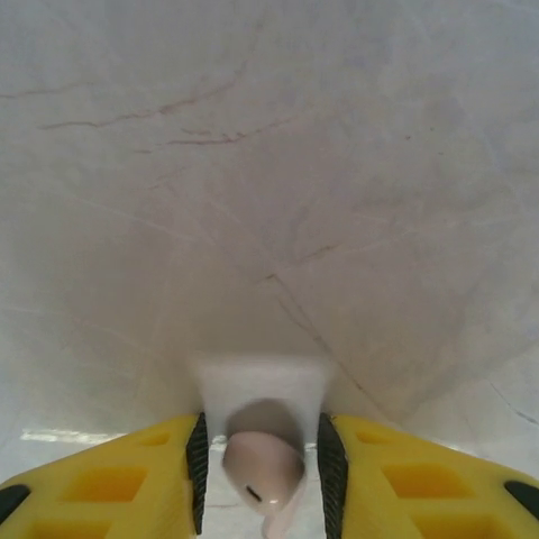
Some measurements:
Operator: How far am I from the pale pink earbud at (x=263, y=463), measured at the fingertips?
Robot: 6 millimetres
